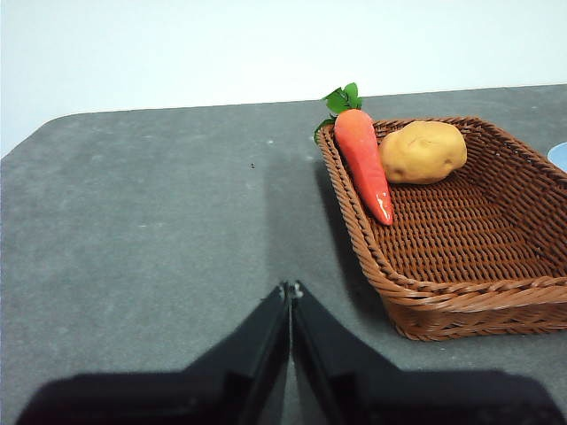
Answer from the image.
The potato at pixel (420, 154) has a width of 8.5 centimetres.
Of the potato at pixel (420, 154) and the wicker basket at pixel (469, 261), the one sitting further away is the potato.
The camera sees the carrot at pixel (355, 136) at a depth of 40.3 centimetres.
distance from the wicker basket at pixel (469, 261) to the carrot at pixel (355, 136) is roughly 16.1 centimetres
